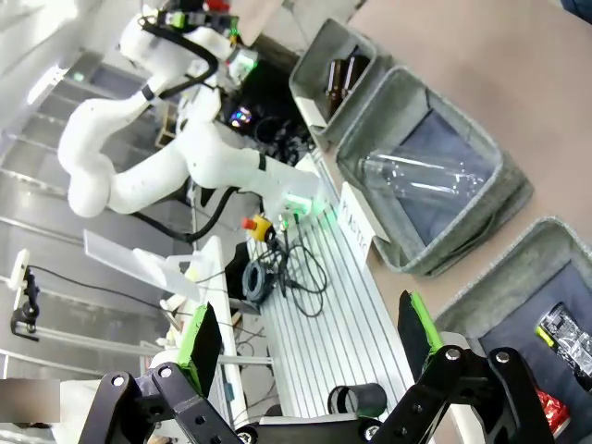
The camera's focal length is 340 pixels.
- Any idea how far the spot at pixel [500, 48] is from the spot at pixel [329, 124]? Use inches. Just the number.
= 14.0
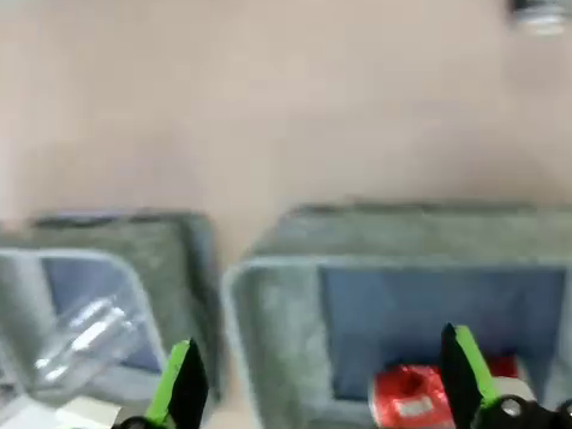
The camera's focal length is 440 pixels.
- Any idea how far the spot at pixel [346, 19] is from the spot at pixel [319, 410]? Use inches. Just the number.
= 14.0
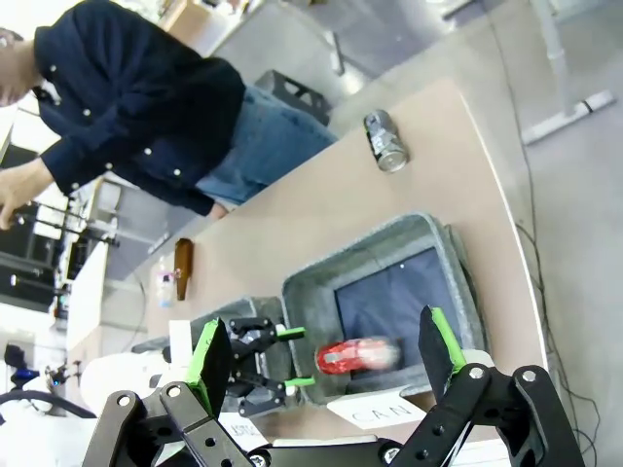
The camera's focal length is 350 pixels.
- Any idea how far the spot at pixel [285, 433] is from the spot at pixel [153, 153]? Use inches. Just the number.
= 26.4
